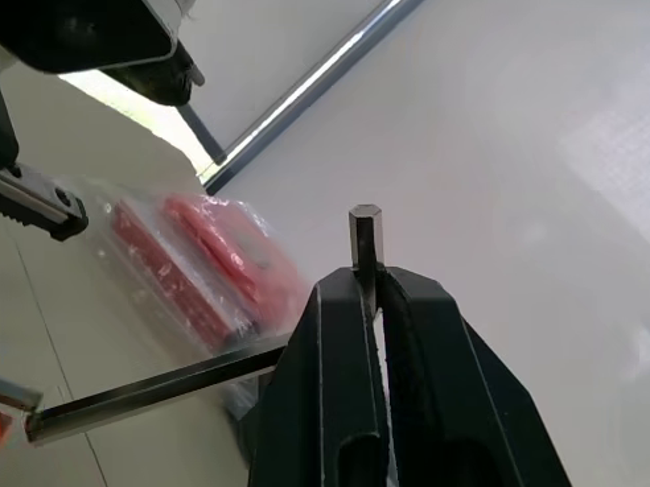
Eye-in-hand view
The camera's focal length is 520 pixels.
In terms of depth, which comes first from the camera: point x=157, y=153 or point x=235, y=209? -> point x=235, y=209
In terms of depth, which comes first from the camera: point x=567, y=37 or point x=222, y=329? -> point x=222, y=329
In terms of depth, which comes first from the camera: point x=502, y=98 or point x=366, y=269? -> point x=366, y=269
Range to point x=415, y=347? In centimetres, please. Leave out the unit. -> 7.1
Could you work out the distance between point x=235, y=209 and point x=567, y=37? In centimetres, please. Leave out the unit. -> 58.2
